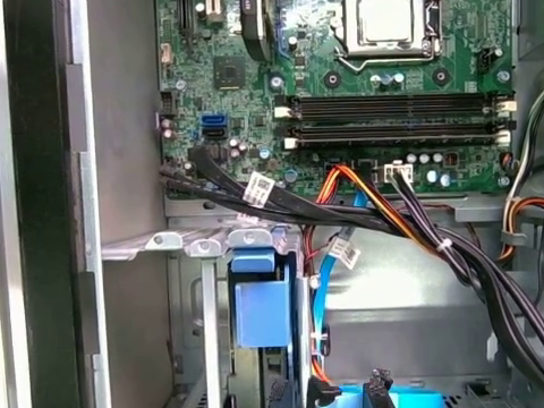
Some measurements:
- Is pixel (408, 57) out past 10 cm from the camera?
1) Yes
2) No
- 1)
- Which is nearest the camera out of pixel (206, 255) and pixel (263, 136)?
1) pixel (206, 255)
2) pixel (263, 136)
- 1)
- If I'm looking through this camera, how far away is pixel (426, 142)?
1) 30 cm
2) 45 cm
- 1)
